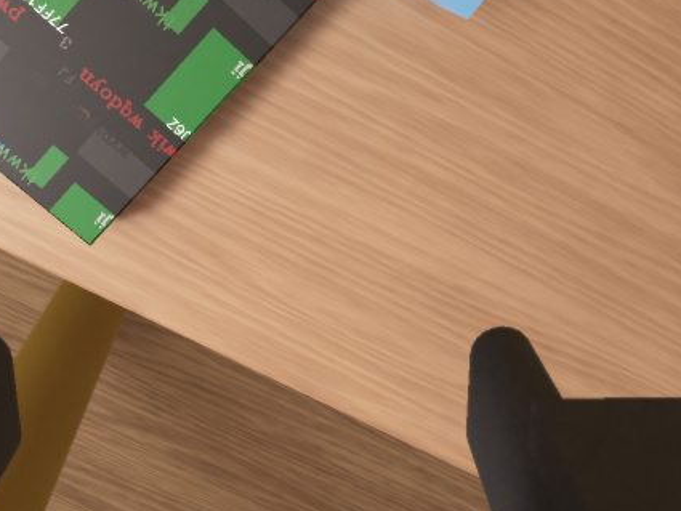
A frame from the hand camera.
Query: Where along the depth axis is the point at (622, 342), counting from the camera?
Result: about 31.6 centimeters
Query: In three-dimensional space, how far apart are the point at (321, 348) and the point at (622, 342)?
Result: about 10.7 centimeters
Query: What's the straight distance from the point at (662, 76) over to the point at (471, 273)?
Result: about 8.9 centimeters
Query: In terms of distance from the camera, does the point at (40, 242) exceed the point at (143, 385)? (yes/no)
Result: no
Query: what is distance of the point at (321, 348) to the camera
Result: about 30.9 centimeters
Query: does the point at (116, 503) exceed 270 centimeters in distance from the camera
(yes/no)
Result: no
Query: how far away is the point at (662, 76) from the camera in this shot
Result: about 28.2 centimeters
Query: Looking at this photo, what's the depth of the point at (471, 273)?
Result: about 30.2 centimeters
